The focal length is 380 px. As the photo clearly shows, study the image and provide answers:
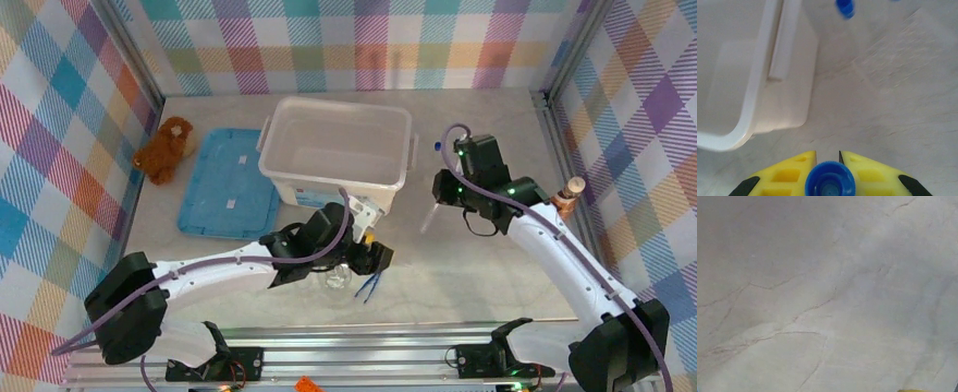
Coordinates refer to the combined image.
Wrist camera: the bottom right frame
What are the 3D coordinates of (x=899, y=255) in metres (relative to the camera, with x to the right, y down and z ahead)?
(0.057, -0.032, 0.317)

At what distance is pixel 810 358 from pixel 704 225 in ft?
0.366

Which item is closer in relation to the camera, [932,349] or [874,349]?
[874,349]

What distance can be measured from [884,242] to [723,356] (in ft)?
0.531

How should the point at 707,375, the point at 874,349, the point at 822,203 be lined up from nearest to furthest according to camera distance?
the point at 707,375 < the point at 874,349 < the point at 822,203

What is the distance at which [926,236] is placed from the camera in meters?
0.341

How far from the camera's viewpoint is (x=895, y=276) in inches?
12.09

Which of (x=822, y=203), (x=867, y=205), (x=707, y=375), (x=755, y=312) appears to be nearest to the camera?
(x=707, y=375)

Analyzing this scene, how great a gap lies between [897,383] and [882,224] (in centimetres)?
12.8

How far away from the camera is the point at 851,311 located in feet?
0.904

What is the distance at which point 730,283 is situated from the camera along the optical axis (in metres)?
0.237

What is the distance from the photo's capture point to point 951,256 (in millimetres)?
347

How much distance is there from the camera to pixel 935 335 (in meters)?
0.306

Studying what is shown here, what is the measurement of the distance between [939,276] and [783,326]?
151mm

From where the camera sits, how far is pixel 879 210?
1.062 feet

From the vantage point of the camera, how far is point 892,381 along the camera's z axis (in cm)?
27.3

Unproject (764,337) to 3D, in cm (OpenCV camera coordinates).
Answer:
(-4.0, 2.7, 23.7)

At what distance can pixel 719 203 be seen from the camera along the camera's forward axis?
0.252 metres

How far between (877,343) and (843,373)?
37 millimetres

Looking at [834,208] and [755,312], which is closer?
[755,312]

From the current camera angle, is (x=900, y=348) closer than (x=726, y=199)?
No

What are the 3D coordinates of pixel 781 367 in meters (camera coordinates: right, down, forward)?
(-0.029, 0.045, 0.236)

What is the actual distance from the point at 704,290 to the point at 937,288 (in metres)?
0.191
